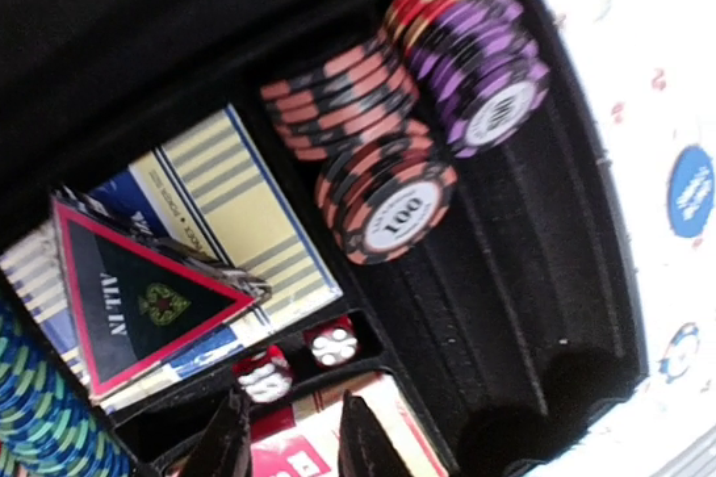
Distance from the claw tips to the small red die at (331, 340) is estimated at 4.6 centimetres.
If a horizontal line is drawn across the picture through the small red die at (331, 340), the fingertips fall below it.
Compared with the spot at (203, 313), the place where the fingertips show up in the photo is lower.
